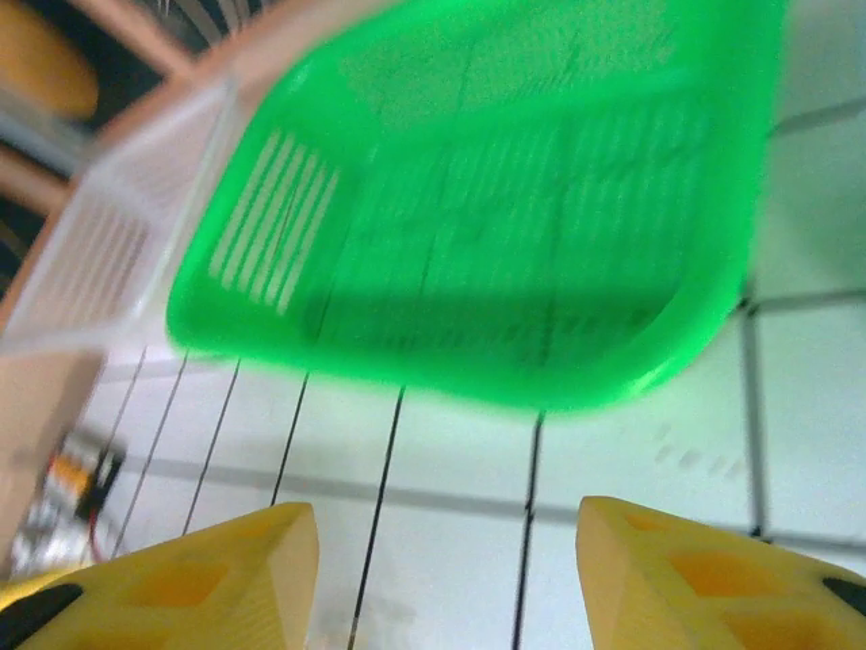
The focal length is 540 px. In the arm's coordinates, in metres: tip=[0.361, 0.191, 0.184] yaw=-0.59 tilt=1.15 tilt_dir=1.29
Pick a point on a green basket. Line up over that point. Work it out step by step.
Green basket: pixel (489, 199)
Where the gripper would land: (692, 610)
Gap right in the image: about -0.061 m
Gap up in the image: about 0.255 m
Image right, in the arm's axes = (cos(yaw), sin(yaw)) = (cos(-0.59), sin(-0.59)) = (0.831, -0.556)
Image up, in the arm's axes = (-sin(yaw), cos(yaw)) = (0.556, 0.831)
Move = gap right * image right + gap up * image up = -0.061 * (0.831, -0.556) + 0.255 * (0.556, 0.831) = (0.091, 0.246) m
New position = tip + move = (0.361, 0.191) + (0.091, 0.246) = (0.452, 0.437) m
Length of the move = sqrt(0.091^2 + 0.246^2) = 0.262 m
Lined up already (within 0.02 m)? 0.262 >= 0.02, so no
